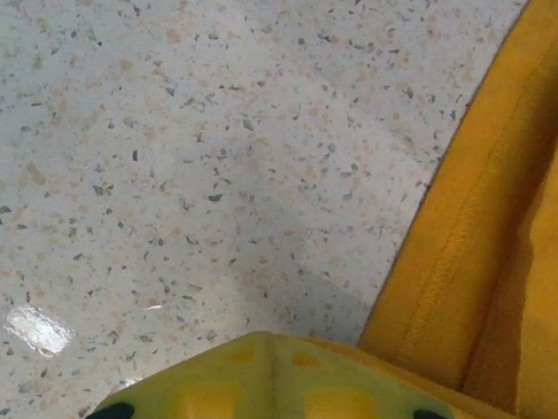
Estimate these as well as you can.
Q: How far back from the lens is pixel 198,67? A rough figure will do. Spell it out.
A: Fourteen centimetres.
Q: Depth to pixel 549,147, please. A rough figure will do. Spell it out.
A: Sixteen centimetres.
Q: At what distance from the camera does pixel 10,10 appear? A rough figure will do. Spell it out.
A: Thirteen centimetres.
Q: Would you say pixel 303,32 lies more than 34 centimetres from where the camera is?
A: No.
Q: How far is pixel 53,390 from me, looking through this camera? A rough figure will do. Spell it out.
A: Fourteen centimetres.
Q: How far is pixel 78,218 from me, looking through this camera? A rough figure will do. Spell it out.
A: Fourteen centimetres.
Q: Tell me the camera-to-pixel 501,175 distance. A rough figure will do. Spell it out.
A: Fifteen centimetres.
